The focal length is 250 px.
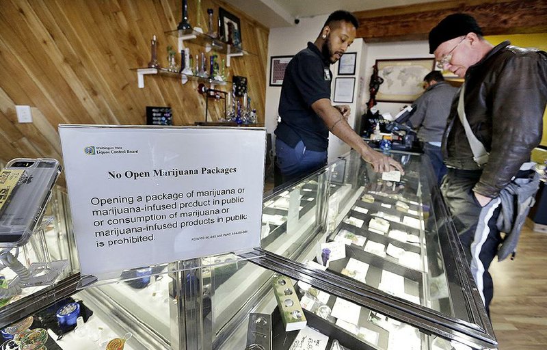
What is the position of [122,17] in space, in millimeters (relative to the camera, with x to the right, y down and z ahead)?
(-1309, -1362, 2178)

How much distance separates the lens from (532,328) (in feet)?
4.91

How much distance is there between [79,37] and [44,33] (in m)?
0.22

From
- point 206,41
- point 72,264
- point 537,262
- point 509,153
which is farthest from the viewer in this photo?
point 206,41

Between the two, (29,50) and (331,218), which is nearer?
(331,218)

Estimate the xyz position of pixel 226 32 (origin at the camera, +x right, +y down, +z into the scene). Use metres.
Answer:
(-0.58, -1.77, 3.13)

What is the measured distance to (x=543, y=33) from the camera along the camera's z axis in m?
3.29

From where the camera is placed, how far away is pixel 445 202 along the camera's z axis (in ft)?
3.71

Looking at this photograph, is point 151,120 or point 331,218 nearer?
point 331,218

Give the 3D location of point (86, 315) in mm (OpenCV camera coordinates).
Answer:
(-451, 339, 608)

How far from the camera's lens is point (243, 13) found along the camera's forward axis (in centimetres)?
347

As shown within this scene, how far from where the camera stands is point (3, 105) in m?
1.63

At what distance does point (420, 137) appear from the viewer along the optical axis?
3.03m

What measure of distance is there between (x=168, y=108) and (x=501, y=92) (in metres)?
2.59

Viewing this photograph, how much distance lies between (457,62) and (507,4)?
2667mm

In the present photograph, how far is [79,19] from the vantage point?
1.91m

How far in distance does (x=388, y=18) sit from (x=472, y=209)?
3.15 m

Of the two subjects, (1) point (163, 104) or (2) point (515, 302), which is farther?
(1) point (163, 104)

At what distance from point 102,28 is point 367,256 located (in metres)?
2.55

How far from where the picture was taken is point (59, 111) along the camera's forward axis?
1896mm

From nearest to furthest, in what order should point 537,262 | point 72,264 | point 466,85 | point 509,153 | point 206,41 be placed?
point 72,264 → point 509,153 → point 466,85 → point 537,262 → point 206,41

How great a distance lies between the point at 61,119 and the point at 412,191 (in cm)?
257

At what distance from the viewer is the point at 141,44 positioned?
2.37 metres
